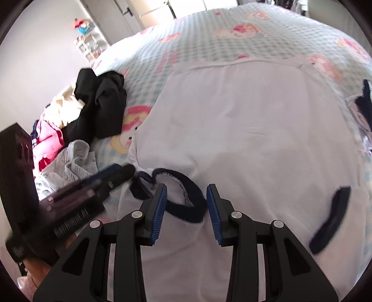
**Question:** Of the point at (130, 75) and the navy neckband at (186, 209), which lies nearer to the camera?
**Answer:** the navy neckband at (186, 209)

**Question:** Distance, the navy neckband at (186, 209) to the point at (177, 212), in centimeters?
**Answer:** 1 cm

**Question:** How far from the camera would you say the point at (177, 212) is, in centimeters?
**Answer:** 14 cm

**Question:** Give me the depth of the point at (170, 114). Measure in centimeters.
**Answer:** 25 cm

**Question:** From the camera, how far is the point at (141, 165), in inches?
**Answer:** 8 in

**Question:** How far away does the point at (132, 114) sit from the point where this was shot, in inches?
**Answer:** 12 in

